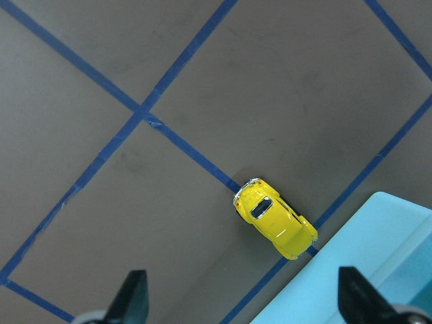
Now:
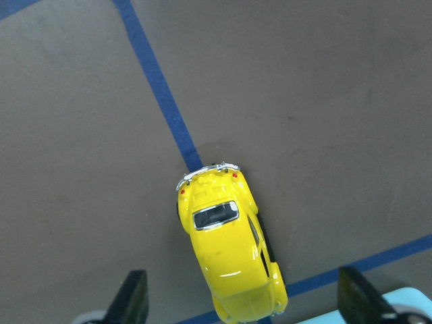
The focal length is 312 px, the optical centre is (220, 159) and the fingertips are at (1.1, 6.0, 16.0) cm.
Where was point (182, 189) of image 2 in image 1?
[236, 203]
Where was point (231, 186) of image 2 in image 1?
[261, 189]
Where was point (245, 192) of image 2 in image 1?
[269, 188]
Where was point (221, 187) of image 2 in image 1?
[256, 192]
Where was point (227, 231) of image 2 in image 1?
[271, 212]
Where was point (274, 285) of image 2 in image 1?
[306, 227]
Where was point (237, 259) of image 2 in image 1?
[282, 223]
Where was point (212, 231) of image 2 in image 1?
[264, 215]
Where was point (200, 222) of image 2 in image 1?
[255, 214]
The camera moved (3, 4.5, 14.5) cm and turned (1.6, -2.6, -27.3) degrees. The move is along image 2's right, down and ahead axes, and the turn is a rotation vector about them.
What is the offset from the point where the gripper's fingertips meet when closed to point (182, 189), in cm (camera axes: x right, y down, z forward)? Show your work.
In image 1: (236, 203)
Lens distortion: small
Corrected for the turn = (236, 203) rotated by (-1.6, 2.6, 27.3) degrees = (226, 217)
Disparity in x = 226 - 182 = 44 px
Pixels from centre = 226 - 220 = 6 px
Depth = (focal length × move right - pixels from centre × move ahead) / disparity = (312 × 3 - 6 × 14.5) / 44 = (936 - 87) / 44 = 849 / 44 = 19.3 cm
Right of the camera = (x - centre x) × depth / focal length = (182 - 220) × 19.3 / 312 = -2.4 cm
Down from the camera = (y - centre y) × depth / focal length = (189 - 159) × 19.3 / 312 = 1.9 cm
Offset = (right, down, depth) - fingertips = (-2.4, 1.9, 19.3) - (1.1, 6.0, 16.0) = (-3.5, -4.1, 3.3) cm
Between the fingers? no
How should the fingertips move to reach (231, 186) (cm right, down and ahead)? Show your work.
In image 1: (261, 189)
Lens distortion: small
Corrected for the turn = (261, 189) rotated by (-1.6, 2.6, 27.3) degrees = (255, 217)
Disparity in y = 217 - 186 = 31 px
Pixels from centre = 217 - 159 = 58 px
Depth = (focal length × move down - pixels from centre × move ahead) / disparity = (312 × 4.5 - 58 × 14.5) / 31 = (1404 - 841) / 31 = 563 / 31 = 18.2 cm
Right of the camera = (x - centre x) × depth / focal length = (231 - 220) × 18.2 / 312 = 0.6 cm
Down from the camera = (y - centre y) × depth / focal length = (186 - 159) × 18.2 / 312 = 1.6 cm
Offset = (right, down, depth) - fingertips = (0.6, 1.6, 18.2) - (1.1, 6.0, 16.0) = (-0.5, -4.4, 2.2) cm
Between the fingers? no
